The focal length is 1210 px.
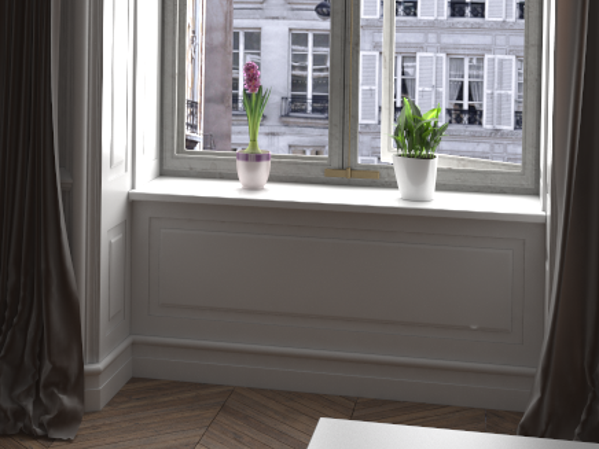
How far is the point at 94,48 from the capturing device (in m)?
4.04

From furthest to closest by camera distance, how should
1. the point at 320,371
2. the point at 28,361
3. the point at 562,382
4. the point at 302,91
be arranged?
1. the point at 302,91
2. the point at 320,371
3. the point at 28,361
4. the point at 562,382

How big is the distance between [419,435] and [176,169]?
2.89 meters

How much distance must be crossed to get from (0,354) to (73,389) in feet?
0.87

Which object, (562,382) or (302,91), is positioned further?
(302,91)

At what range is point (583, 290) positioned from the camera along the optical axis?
383cm

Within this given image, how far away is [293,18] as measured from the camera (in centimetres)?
744

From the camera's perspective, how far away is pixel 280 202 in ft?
14.3

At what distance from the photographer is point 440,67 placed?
739 cm

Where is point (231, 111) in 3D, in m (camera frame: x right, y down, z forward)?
(-0.42, -0.69, 7.55)

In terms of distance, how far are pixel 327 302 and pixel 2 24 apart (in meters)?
1.51

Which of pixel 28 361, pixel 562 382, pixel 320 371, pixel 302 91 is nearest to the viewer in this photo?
pixel 562 382

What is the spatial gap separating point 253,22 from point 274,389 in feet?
11.3

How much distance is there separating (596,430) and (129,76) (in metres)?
1.95

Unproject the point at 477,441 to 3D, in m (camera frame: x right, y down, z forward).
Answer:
(0.28, 0.33, 2.01)

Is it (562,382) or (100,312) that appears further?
(100,312)

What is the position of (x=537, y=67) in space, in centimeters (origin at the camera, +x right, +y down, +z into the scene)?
(88, -57, 449)

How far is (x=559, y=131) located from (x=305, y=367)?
133 cm

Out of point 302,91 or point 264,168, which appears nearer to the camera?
point 264,168

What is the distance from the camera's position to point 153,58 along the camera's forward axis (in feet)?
15.1

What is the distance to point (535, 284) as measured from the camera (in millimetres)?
4319

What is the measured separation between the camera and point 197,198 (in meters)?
4.41

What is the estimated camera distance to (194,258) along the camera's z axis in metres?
4.50
